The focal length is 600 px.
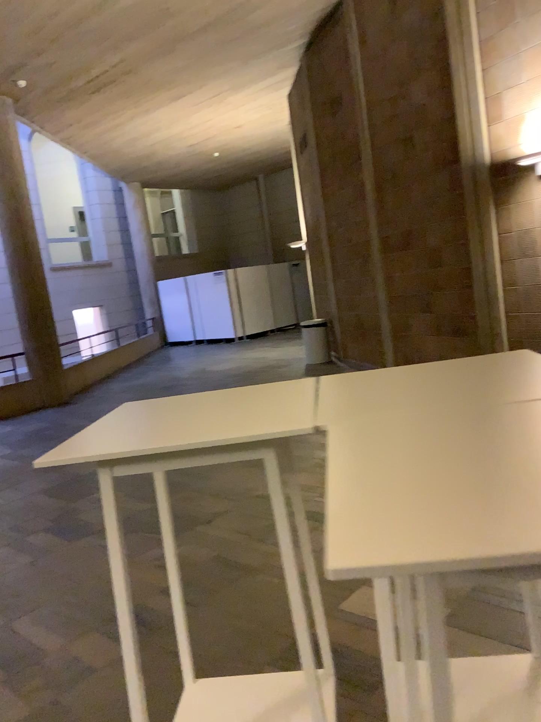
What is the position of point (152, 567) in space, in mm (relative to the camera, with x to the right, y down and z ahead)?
(-649, 1185, 3316)

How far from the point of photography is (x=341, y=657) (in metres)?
2.36

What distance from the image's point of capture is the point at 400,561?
0.61 m

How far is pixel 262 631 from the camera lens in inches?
101

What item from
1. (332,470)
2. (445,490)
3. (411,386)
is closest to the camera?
(445,490)

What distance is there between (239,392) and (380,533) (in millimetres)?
999

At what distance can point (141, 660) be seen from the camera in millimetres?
2451

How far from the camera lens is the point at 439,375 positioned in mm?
1468

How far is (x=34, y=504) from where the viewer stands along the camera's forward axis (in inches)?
181

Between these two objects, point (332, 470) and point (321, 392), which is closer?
point (332, 470)

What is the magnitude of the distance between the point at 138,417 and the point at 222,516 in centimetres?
259

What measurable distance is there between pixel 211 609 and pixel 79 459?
1779 millimetres

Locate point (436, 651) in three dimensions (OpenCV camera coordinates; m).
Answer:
(0.21, 0.38, 0.76)

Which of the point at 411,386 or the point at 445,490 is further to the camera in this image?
the point at 411,386

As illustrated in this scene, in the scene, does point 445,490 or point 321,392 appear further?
point 321,392

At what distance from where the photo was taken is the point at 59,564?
353cm

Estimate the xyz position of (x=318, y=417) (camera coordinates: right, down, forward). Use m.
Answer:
(0.10, 0.14, 1.27)

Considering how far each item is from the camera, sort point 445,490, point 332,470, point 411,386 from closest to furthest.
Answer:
point 445,490
point 332,470
point 411,386

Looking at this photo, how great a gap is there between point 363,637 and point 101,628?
1.24m

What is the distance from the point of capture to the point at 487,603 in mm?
2443

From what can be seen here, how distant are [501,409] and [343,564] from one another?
62 centimetres

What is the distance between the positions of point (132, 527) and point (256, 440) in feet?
10.4

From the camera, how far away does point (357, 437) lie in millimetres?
1060
